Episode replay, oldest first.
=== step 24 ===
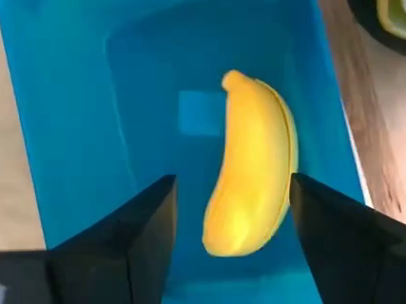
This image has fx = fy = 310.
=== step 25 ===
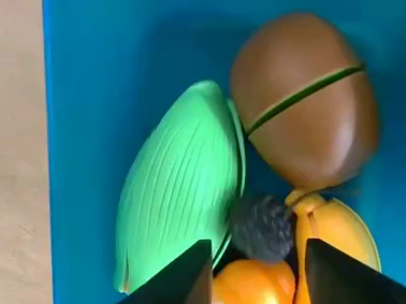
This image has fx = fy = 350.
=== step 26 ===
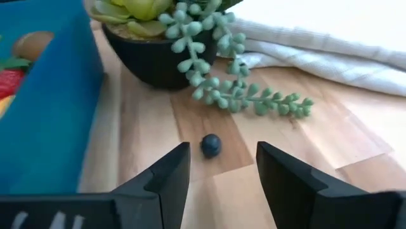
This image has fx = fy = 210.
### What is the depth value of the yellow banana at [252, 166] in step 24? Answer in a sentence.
I'd estimate 14.0 centimetres.

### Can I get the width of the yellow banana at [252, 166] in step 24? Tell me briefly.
Approximately 3.6 centimetres.

